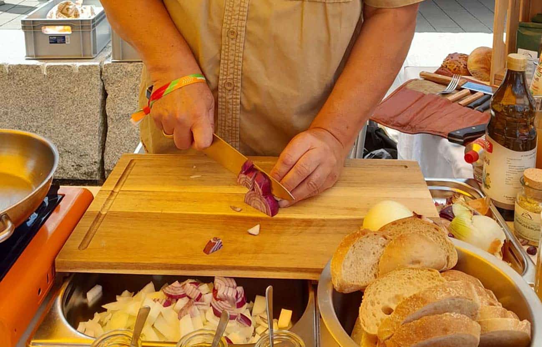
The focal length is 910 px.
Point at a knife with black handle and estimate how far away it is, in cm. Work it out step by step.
Location: (467, 134)
Endpoints: (447, 140), (485, 129)
Apparent size = sqrt((485 - 447)**2 + (140 - 129)**2) = 40 px
Physical size ~ 7.9 cm
Distance = focal length * physical size / apparent size = 910 * 7.9 / 40 = 179.7 cm
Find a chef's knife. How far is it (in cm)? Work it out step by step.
Location: (237, 160)
Endpoints: (146, 93), (294, 199)
Apparent size = sqrt((294 - 146)**2 + (199 - 93)**2) = 182 px
Physical size ~ 30.1 cm
Distance = focal length * physical size / apparent size = 910 * 30.1 / 182 = 150.5 cm
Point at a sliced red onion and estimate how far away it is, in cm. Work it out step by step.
Location: (262, 202)
Endpoints: (245, 194), (278, 210)
Apparent size = sqrt((278 - 245)**2 + (210 - 194)**2) = 37 px
Physical size ~ 5.8 cm
Distance = focal length * physical size / apparent size = 910 * 5.8 / 37 = 142.6 cm
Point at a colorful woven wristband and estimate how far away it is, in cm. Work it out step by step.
Location: (165, 92)
Endpoints: (130, 118), (200, 74)
Apparent size = sqrt((200 - 130)**2 + (118 - 74)**2) = 83 px
Physical size ~ 13.7 cm
Distance = focal length * physical size / apparent size = 910 * 13.7 / 83 = 150.2 cm
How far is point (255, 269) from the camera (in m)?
1.304
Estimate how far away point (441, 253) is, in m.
1.137
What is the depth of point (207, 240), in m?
1.362
